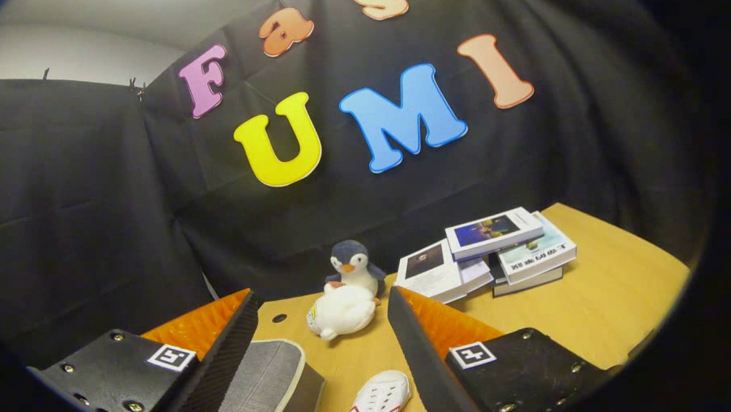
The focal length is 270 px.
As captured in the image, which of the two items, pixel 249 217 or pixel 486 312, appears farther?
pixel 249 217

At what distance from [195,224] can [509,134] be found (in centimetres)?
131.3

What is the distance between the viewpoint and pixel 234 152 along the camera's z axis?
925 millimetres

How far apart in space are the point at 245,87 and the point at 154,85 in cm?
61.8

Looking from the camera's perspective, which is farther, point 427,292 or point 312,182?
point 312,182

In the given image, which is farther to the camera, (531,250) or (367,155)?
(367,155)

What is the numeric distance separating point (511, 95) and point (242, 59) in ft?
3.434

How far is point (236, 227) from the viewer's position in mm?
982

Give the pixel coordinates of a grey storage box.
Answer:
[268,392]

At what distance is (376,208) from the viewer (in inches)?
35.93

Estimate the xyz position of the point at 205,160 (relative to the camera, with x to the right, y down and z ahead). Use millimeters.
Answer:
(-662, -209, 946)

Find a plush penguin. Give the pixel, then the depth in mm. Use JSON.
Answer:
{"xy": [349, 295], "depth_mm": 611}

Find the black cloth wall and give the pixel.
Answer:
[65, 210]

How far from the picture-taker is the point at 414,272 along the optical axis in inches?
26.06

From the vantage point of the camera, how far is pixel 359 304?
1.947ft

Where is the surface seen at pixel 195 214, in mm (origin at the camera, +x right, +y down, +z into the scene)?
(-738, 55, 995)

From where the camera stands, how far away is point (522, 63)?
693mm

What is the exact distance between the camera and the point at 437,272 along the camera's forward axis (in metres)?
0.598

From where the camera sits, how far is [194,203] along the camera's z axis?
0.985 metres

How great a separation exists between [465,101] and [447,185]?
0.326 m
